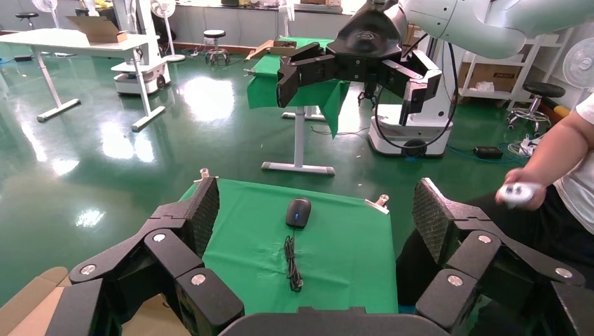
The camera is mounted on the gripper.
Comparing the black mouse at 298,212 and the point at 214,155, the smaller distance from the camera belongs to the black mouse at 298,212.
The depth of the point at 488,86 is 9.9 ft.
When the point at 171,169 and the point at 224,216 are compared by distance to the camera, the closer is the point at 224,216.
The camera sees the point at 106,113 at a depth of 8.9 ft.
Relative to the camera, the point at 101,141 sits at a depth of 7.7 ft.
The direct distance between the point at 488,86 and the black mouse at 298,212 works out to 10.1 ft.
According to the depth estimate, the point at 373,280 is 2.2 ft from the camera.
